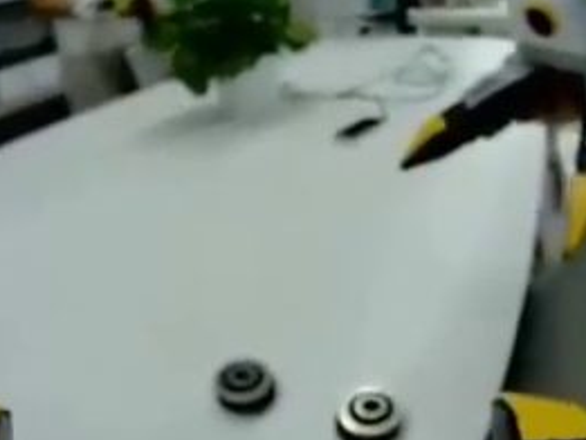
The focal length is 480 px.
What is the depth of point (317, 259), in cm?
47.3
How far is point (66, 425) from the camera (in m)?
0.308
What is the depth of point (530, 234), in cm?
44.5
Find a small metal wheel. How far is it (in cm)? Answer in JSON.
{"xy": [245, 385], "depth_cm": 30.9}
